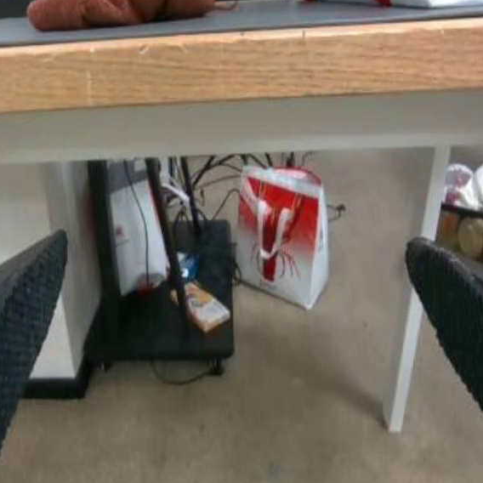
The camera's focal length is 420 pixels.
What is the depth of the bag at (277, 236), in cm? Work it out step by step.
Actual size ≈ 31.3 cm
Endpoints: (237, 235), (326, 239)
Size in the image = √((326 - 237)² + (239 - 235)²) = 89 px
Distance = focal length × actual size / size in the image = 420 × 31.3 / 89 = 147.7 cm
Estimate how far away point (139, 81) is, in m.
0.200
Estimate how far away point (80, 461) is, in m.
1.004
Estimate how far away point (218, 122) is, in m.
0.233
